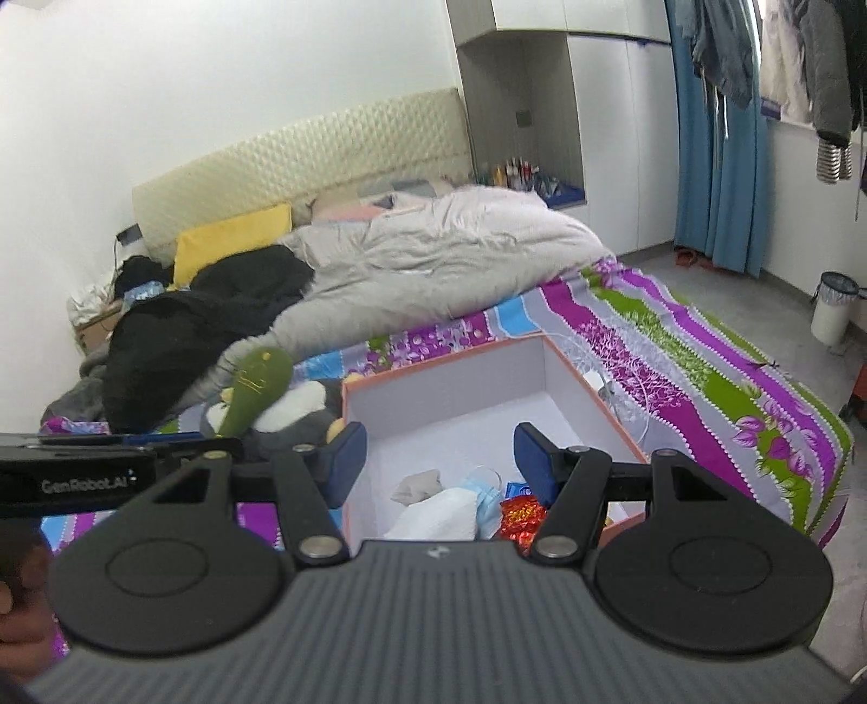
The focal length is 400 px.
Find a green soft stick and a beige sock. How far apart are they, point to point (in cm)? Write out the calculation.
Green soft stick: at (254, 390), depth ≈ 56.3 cm
Beige sock: at (417, 484), depth ≈ 52.7 cm
Offset in the image plane ≈ 27.9 cm
Depth offset = 56.3 - 52.7 = 3.6 cm
Straight-line distance = √(offset in the image plane² + depth offset²) = √(27.9² + 3.6²) = 28.1 cm
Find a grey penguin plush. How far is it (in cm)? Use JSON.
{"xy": [298, 417], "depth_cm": 54.5}
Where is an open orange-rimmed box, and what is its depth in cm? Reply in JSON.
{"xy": [601, 410], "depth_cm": 43.2}
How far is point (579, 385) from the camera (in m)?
0.486
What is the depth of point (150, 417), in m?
0.691
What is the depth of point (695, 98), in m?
1.591
